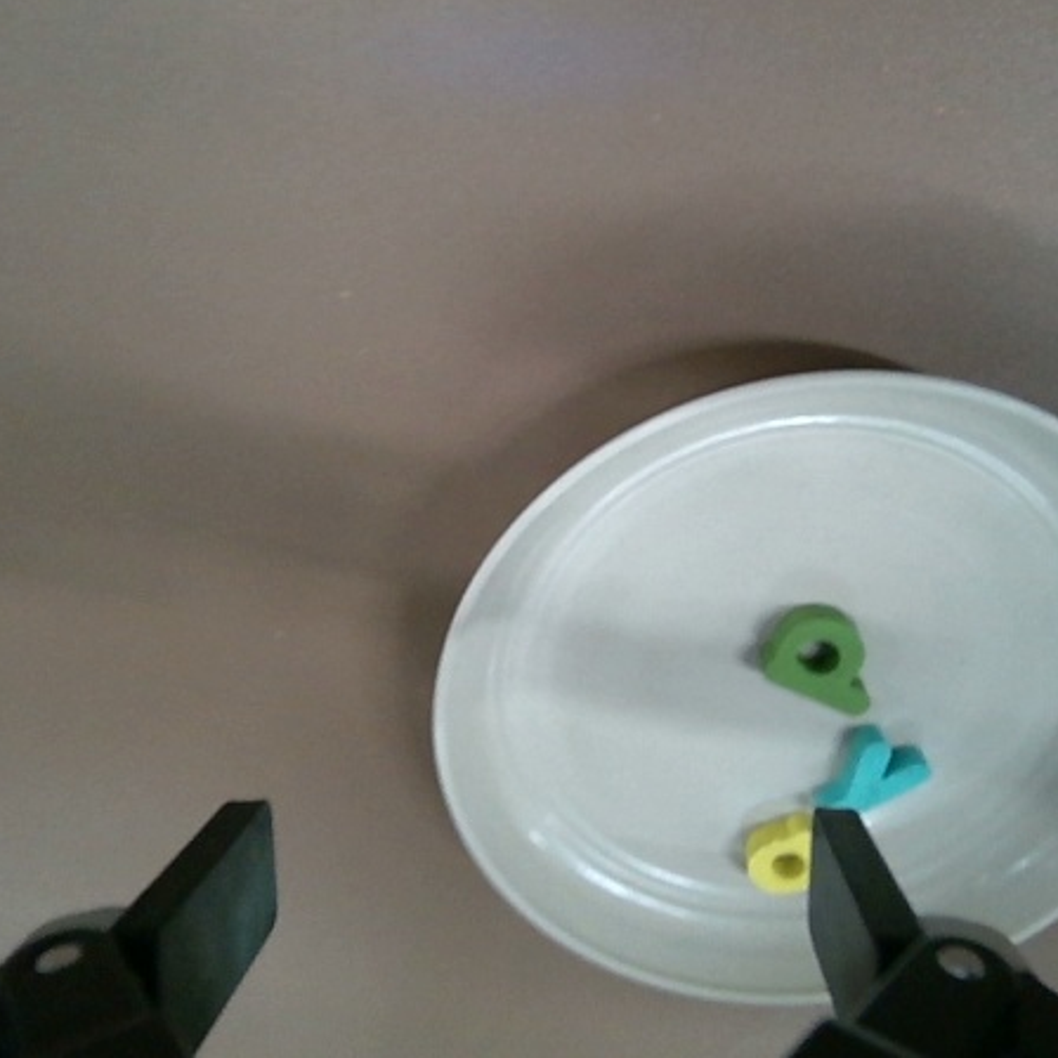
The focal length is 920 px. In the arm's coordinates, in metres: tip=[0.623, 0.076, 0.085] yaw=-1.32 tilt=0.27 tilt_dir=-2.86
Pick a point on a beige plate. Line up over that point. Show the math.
Beige plate: pixel (629, 634)
Where the gripper would land: (562, 609)
Offset right in the picture ≈ 0.018 m
Offset up in the picture ≈ -0.010 m
Picture right, in the arm's axes = (cos(yaw), sin(yaw)) = (cos(-1.32), sin(-1.32)) = (0.248, -0.969)
Picture up, in the arm's axes = (-sin(yaw), cos(yaw)) = (0.969, 0.248)
Move = offset right * picture right + offset up * picture up = 0.018 * (0.248, -0.969) + (-0.010) * (0.969, 0.248) = (-0.005, -0.020) m
Target = tip + move = (0.623, 0.076) + (-0.005, -0.020) = (0.618, 0.056) m
Distance to move = sqrt((-0.005)^2 + (-0.020)^2) = 0.021 m
Lined up before the move (within 0.02 m)? 0.021 >= 0.02, so no
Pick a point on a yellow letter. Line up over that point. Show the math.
Yellow letter: pixel (780, 853)
Where the gripper would land: (562, 609)
Offset right in the picture ≈ 0.064 m
Offset up in the picture ≈ -0.090 m
Picture right, in the arm's axes = (cos(yaw), sin(yaw)) = (cos(-1.32), sin(-1.32)) = (0.248, -0.969)
Picture up, in the arm's axes = (-sin(yaw), cos(yaw)) = (0.969, 0.248)
Move = offset right * picture right + offset up * picture up = 0.064 * (0.248, -0.969) + (-0.090) * (0.969, 0.248) = (-0.071, -0.084) m
Target = tip + move = (0.623, 0.076) + (-0.071, -0.084) = (0.552, -0.008) m
Distance to move = sqrt((-0.071)^2 + (-0.084)^2) = 0.110 m
Lined up before the move (within 0.02 m)? 0.110 >= 0.02, so no
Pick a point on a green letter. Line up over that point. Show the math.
Green letter: pixel (820, 657)
Where the gripper would land: (562, 609)
Offset right in the picture ≈ 0.070 m
Offset up in the picture ≈ -0.017 m
Picture right, in the arm's axes = (cos(yaw), sin(yaw)) = (cos(-1.32), sin(-1.32)) = (0.248, -0.969)
Picture up, in the arm's axes = (-sin(yaw), cos(yaw)) = (0.969, 0.248)
Move = offset right * picture right + offset up * picture up = 0.070 * (0.248, -0.969) + (-0.017) * (0.969, 0.248) = (0.001, -0.072) m
Target = tip + move = (0.623, 0.076) + (0.001, -0.072) = (0.624, 0.004) m
Distance to move = sqrt(0.001^2 + (-0.072)^2) = 0.072 m
Lined up before the move (within 0.02 m)? 0.072 >= 0.02, so no
